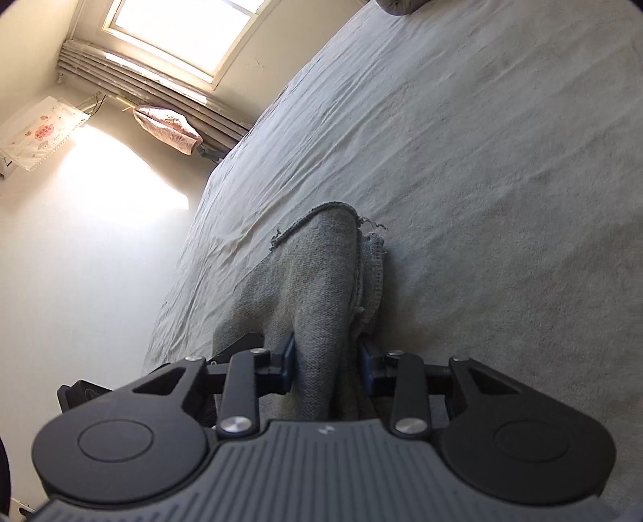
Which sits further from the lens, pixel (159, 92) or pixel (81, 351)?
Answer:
pixel (159, 92)
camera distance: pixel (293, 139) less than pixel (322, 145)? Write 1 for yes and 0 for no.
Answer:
0
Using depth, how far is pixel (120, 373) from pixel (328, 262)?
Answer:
1.81 metres
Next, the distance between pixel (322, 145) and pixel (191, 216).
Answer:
2.07 metres
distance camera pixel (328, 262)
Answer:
0.14 metres
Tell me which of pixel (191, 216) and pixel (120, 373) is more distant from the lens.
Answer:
pixel (191, 216)
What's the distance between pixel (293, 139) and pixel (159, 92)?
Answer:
2.26 metres
